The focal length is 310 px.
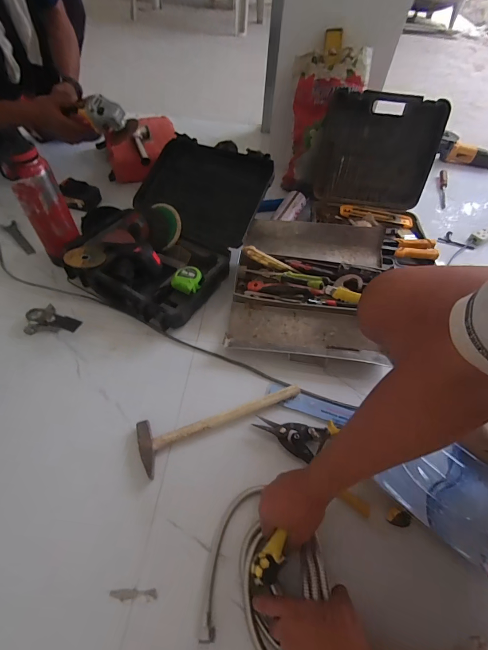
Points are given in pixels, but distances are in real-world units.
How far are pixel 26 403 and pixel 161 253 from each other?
0.463 metres

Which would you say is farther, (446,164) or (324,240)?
(446,164)

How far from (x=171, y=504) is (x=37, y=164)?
28.50 inches

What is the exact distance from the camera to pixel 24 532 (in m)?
0.452

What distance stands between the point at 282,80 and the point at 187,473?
4.377 feet

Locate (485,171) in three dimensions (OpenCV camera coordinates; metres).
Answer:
(0.965, -0.613, 1.256)

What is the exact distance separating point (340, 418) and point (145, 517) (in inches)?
15.23

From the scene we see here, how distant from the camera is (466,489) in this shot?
0.532 m

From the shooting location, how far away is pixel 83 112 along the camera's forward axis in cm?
82.5

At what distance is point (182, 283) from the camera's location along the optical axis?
2.309 feet

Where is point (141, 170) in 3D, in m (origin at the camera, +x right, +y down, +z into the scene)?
(-0.341, -0.514, 1.043)

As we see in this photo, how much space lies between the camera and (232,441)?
22.75 inches

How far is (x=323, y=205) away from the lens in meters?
0.990

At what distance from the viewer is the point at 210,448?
1.857 feet

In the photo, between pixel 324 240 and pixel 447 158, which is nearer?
pixel 324 240

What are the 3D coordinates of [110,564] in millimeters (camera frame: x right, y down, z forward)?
(-197, 353, 463)

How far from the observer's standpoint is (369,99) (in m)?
0.851

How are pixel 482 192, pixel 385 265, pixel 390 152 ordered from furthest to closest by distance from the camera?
pixel 482 192 > pixel 390 152 > pixel 385 265

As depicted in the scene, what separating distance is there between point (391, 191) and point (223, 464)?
92.3 centimetres

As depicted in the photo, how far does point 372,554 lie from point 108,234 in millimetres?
875

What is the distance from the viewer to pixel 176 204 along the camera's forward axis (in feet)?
3.026

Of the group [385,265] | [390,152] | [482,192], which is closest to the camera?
[385,265]

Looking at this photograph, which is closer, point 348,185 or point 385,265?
point 385,265
